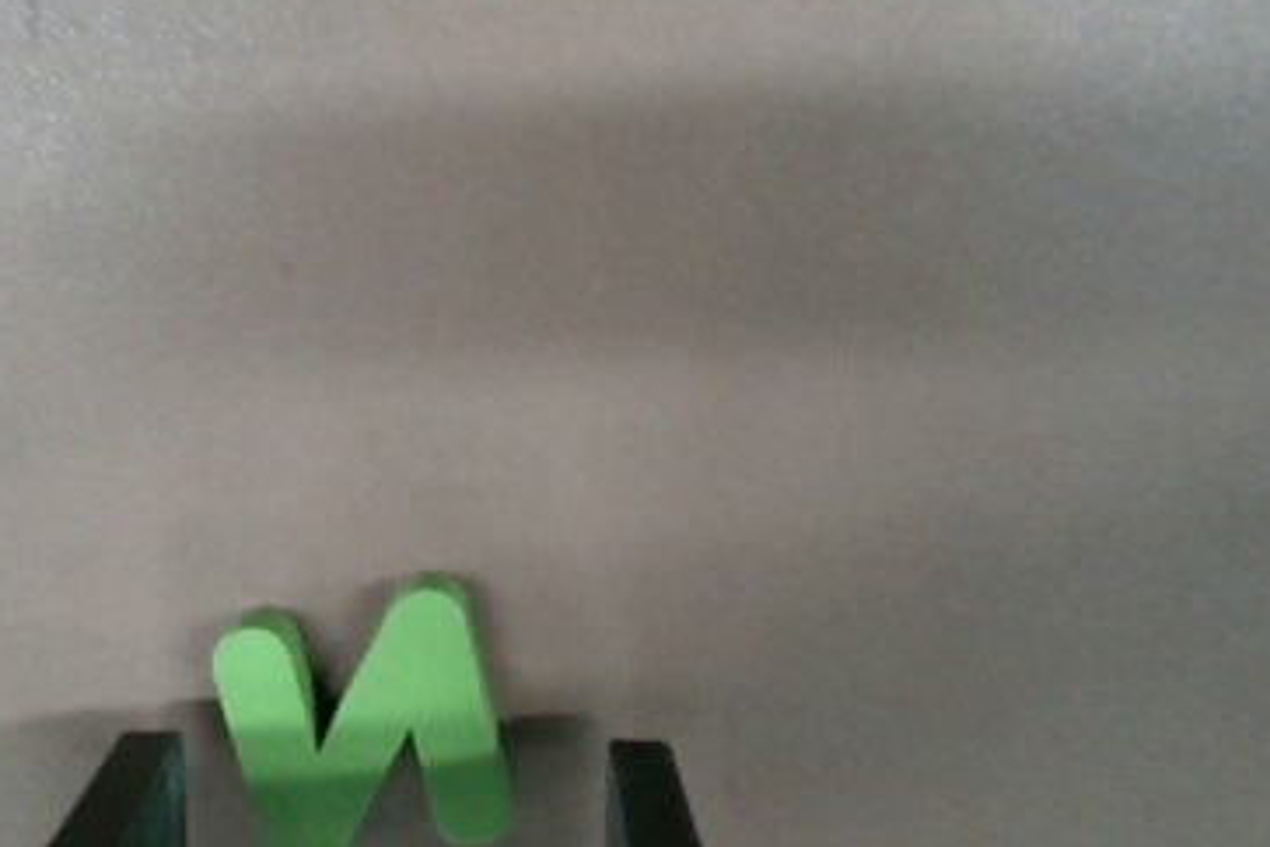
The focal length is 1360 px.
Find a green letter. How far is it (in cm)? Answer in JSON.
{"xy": [421, 687], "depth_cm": 15.6}
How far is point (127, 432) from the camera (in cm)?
15.8
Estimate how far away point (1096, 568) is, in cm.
16.2
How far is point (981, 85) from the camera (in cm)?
15.3
